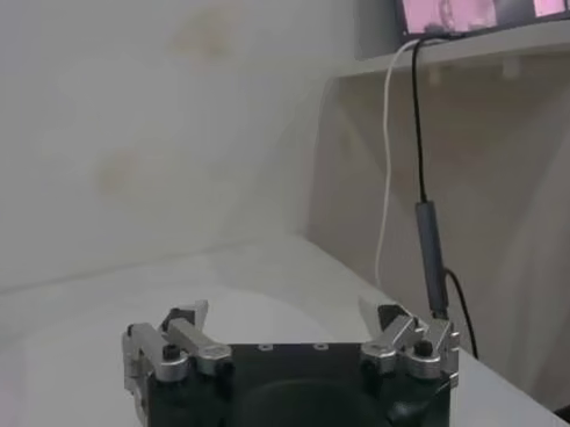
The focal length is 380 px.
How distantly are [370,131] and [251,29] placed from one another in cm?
26.1

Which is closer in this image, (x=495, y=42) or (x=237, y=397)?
(x=237, y=397)

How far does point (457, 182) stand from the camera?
753 mm

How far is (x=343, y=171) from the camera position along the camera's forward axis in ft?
2.20

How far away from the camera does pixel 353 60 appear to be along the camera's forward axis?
0.64 metres

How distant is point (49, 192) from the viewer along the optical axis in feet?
1.66

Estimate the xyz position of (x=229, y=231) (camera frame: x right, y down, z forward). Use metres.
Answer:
(-0.091, 0.029, 0.615)

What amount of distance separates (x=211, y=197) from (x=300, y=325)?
0.990 feet

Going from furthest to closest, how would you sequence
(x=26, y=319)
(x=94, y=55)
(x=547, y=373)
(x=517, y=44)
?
1. (x=547, y=373)
2. (x=94, y=55)
3. (x=26, y=319)
4. (x=517, y=44)

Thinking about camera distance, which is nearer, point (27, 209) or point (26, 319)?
point (26, 319)

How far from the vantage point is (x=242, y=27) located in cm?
55.9

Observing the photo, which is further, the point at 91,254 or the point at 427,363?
the point at 91,254

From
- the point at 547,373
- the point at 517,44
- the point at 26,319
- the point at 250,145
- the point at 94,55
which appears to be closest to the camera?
the point at 517,44

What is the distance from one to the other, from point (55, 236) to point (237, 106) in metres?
0.32

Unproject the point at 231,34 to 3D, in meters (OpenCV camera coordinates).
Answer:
(-0.078, -0.260, 0.555)

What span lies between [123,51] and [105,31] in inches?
1.24

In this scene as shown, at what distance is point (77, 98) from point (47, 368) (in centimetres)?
34.4

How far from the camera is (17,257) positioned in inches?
19.95

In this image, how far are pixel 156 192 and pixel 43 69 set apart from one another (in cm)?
21.2

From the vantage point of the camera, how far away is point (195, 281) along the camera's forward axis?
19.85 inches

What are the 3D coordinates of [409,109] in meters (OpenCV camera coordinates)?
(0.215, -0.180, 0.677)

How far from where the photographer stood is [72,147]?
50.6 centimetres

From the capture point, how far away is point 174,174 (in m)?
0.56
